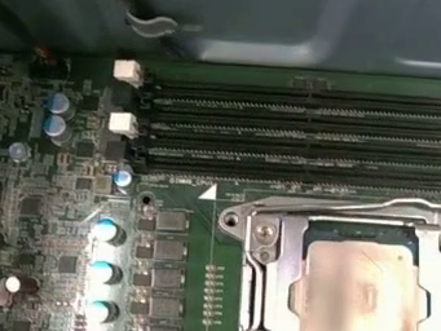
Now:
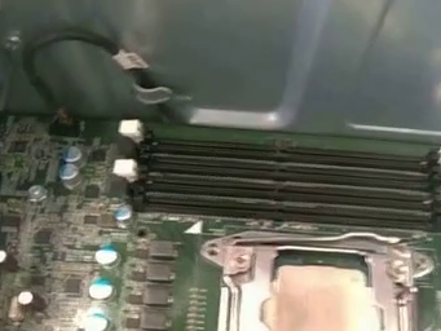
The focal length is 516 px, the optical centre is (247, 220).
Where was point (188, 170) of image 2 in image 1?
[199, 120]
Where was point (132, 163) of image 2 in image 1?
[130, 117]
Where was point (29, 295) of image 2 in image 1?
[15, 281]
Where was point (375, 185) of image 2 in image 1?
[427, 137]
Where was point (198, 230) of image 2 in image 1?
[213, 196]
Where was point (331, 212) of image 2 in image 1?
[373, 172]
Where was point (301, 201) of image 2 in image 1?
[337, 158]
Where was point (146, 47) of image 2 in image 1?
out of view
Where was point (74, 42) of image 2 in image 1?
out of view
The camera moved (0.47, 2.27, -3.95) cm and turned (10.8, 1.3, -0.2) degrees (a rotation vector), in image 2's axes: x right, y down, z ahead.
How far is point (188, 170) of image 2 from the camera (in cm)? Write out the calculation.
Match in image 1: (199, 120)
Lens distortion: small
Corrected for the turn = (199, 120) rotated by (-10.8, -1.3, 0.2) degrees = (188, 218)
Shift in y = 218 - 170 = 48 px
Pixels from centre = 218 - 220 = -2 px
Depth = (focal length · move down - pixels from centre · move ahead) / shift = (516 · 2.27 - (-2) · (-3.95)) / 48 = (1171.32 - 7.9) / 48 = 1163.42 / 48 = 24.2 cm
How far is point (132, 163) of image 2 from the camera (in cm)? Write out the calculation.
Match in image 1: (130, 117)
Lens distortion: small
Corrected for the turn = (130, 117) rotated by (-10.8, -1.3, 0.2) degrees = (120, 215)
Shift in y = 215 - 163 = 52 px
Pixels from centre = 215 - 220 = -5 px
Depth = (focal length · move down - pixels from centre · move ahead) / shift = (516 · 2.27 - (-5) · (-3.95)) / 52 = (1171.32 - 19.75) / 52 = 1151.57 / 52 = 22.1 cm
